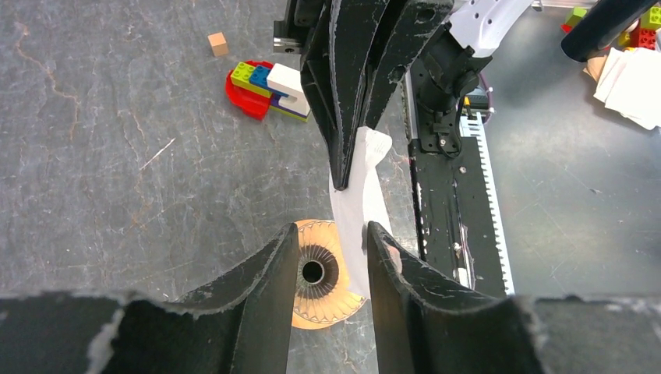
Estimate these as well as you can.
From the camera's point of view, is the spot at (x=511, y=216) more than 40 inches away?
no
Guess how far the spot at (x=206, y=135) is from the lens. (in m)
0.525
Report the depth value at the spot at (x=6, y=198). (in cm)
46.4
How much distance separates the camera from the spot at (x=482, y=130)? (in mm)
573
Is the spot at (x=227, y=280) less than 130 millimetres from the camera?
yes
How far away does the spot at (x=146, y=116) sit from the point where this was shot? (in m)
0.528
